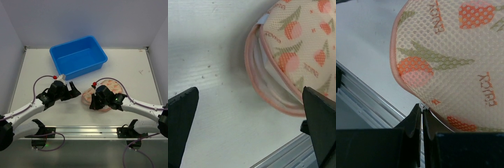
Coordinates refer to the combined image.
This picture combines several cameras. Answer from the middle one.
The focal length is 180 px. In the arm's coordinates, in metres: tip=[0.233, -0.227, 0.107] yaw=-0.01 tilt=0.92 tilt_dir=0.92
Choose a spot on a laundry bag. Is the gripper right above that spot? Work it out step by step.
Laundry bag: pixel (318, 32)
Where the gripper would land: (202, 72)
Error right in the image ~ 0.136 m
Error up in the image ~ 0.049 m
Image right, in the arm's axes = (cos(yaw), sin(yaw)) = (cos(-0.01), sin(-0.01)) = (1.000, -0.010)
Image up, in the arm's axes = (-sin(yaw), cos(yaw)) = (0.010, 1.000)
Move = error right * image right + error up * image up = 0.136 * (1.000, -0.010) + 0.049 * (0.010, 1.000) = (0.136, 0.048) m
New position = tip + move = (0.233, -0.227) + (0.136, 0.048) = (0.369, -0.179) m
Length of the move = sqrt(0.136**2 + 0.048**2) = 0.144 m
Lined up (within 0.02 m)? 0.144 >= 0.02, so no
